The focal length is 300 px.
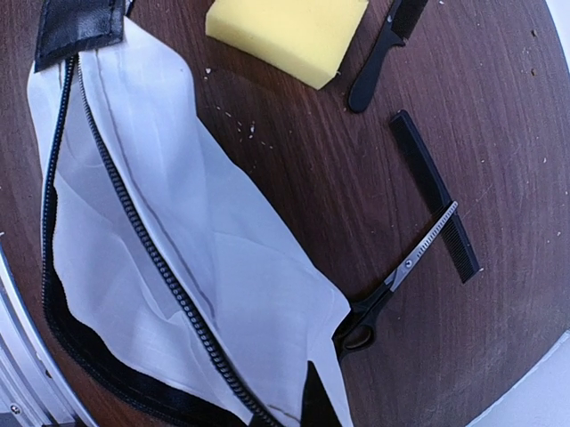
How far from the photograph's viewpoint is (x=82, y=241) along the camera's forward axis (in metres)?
0.143

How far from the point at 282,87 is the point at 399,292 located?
0.592ft

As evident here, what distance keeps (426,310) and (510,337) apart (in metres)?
0.185

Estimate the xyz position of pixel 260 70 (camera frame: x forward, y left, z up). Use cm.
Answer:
(18.5, 1.9, 9.3)

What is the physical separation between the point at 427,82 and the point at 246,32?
6.13 inches

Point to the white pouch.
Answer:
(178,222)

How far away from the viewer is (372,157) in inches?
8.33

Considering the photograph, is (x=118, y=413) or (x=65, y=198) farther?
(x=118, y=413)

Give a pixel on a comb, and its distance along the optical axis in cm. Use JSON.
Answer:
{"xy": [436, 200], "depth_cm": 22.8}

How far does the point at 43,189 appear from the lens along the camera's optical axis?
0.509ft

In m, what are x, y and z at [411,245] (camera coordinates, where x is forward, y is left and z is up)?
(0.229, -0.098, -0.028)

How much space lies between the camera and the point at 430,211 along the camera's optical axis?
23.0 cm

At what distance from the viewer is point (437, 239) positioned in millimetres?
235

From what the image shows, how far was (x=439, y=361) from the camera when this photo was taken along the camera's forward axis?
25.6 centimetres

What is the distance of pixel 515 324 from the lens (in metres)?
0.290

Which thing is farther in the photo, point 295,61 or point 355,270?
point 355,270

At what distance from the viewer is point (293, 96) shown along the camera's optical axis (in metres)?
0.193

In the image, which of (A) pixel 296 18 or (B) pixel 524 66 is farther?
(B) pixel 524 66

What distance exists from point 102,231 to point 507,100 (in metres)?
0.374
